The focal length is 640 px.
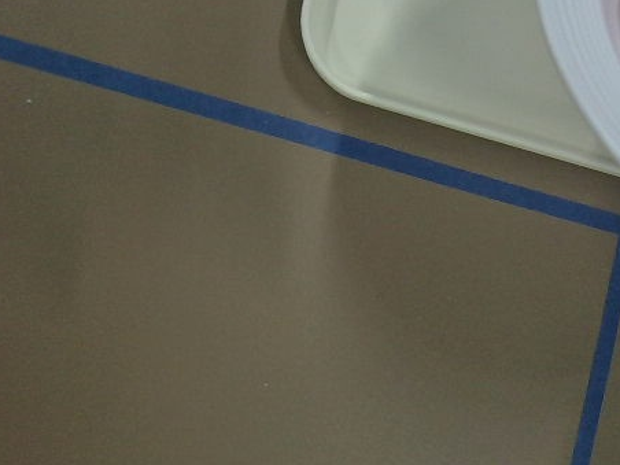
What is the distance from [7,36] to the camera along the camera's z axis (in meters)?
0.288

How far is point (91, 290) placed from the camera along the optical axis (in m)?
0.283

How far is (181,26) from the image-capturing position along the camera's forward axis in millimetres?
298

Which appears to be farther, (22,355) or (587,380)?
(587,380)

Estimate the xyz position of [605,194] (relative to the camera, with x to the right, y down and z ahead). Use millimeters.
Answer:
(150, -20, 316)

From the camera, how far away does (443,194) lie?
30.6 cm

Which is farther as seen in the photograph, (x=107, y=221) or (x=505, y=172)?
(x=505, y=172)

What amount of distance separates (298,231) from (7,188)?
0.125 meters

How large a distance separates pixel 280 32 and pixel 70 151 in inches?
4.25

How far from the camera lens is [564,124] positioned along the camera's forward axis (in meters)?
0.313

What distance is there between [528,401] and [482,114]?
141mm

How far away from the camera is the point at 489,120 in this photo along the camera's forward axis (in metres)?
0.307

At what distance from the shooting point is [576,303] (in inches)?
12.14

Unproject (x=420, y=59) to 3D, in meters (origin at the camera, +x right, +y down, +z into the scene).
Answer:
(0.053, -0.083, 0.307)

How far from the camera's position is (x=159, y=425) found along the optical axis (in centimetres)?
28.1

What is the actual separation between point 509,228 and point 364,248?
7.4 cm

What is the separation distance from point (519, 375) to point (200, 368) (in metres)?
0.151

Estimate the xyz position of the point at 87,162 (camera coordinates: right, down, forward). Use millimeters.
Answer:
(-96, -30, 288)

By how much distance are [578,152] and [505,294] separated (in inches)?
3.05

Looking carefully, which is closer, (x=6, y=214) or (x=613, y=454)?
(x=6, y=214)

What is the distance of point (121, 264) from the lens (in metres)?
0.286
